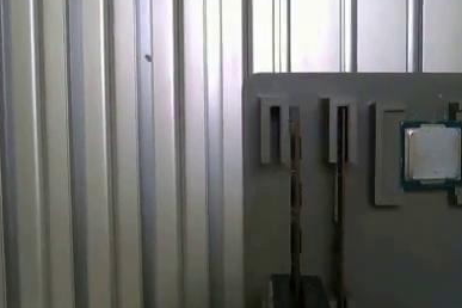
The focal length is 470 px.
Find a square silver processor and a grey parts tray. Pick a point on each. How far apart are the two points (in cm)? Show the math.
Square silver processor: pixel (431, 145), depth ≈ 25.9 cm
Grey parts tray: pixel (429, 252), depth ≈ 27.5 cm
Difference across the image ≈ 6.3 cm
Depth difference = 27.5 − 25.9 = 1.6 cm
Distance = √(difference across the image² + depth difference²) = √(6.3² + 1.6²) = 6.5 cm
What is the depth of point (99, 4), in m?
0.27
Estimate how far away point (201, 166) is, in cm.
27.4
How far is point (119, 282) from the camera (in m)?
0.28
